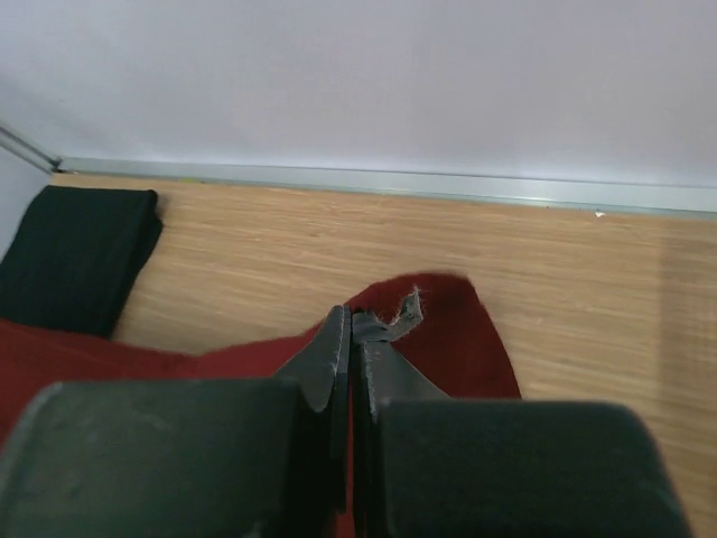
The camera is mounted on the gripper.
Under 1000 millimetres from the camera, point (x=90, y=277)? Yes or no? Yes
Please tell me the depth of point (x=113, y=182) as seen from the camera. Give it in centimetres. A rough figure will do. Around 63 centimetres
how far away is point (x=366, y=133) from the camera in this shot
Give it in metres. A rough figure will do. Around 0.42 metres
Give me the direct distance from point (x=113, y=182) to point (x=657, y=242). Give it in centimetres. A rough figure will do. Around 67 centimetres
